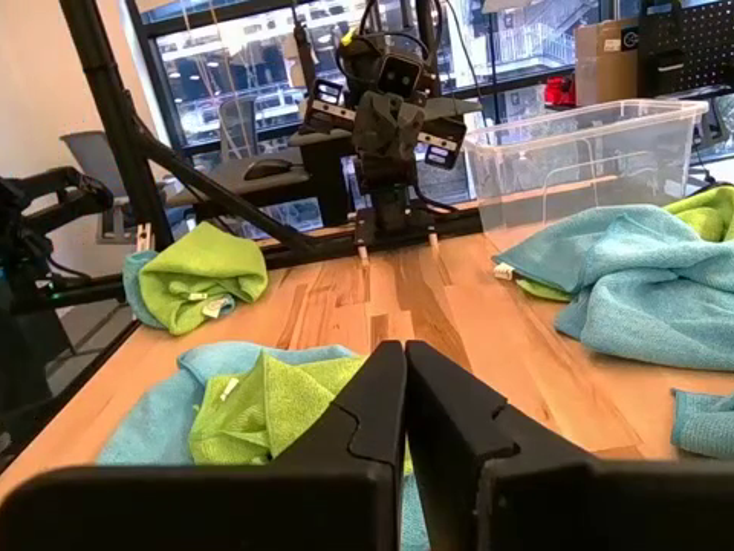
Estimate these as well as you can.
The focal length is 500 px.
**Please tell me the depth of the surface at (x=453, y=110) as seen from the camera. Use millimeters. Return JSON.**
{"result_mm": 570}

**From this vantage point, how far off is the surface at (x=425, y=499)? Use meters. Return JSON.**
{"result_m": 0.085}

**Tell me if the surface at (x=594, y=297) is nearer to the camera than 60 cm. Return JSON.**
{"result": true}

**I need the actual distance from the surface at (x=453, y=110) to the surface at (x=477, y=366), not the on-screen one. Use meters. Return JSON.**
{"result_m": 0.303}

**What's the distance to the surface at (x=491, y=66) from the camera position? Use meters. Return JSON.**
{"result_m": 3.639}

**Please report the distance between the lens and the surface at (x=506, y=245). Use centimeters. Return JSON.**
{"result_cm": 59.9}

